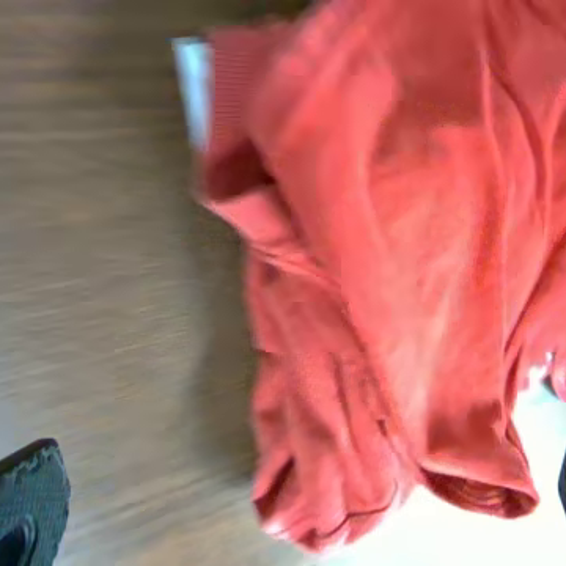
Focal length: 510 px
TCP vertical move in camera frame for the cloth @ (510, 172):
Up.
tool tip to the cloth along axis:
0.116 m.
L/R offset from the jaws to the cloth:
Right by 0.072 m.
